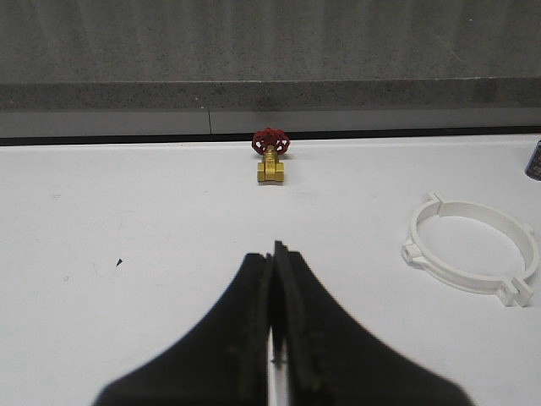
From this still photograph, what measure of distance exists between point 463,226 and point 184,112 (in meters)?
0.40

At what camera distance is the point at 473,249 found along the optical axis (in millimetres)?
455

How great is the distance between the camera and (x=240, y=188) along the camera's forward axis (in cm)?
53.7

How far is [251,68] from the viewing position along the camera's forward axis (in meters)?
0.59

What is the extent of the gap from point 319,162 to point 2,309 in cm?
40.2

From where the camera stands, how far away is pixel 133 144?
0.62 m

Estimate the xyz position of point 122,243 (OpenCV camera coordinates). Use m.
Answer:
(-0.165, 0.065, 0.460)

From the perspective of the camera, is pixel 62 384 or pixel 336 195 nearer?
pixel 62 384

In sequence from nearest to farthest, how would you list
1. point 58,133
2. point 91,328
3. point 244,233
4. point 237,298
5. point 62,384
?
point 237,298 → point 62,384 → point 91,328 → point 244,233 → point 58,133

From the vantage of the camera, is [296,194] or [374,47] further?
[374,47]

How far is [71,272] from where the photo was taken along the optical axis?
427 millimetres

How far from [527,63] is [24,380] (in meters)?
0.70

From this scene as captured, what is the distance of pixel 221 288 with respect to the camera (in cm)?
41.4

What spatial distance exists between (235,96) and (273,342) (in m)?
0.48

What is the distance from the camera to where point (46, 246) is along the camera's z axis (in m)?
0.46

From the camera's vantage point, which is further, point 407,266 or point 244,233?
point 244,233

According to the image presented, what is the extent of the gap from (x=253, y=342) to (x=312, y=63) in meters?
0.57

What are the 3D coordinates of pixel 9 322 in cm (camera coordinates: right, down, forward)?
(-23.9, 12.6, 38.1)

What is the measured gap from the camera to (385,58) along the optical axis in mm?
617

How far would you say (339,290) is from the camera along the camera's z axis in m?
0.41

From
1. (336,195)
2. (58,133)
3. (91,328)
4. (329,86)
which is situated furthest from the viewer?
(58,133)

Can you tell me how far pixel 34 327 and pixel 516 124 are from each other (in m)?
0.68

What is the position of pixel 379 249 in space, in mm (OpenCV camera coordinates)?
(119, 72, 454)
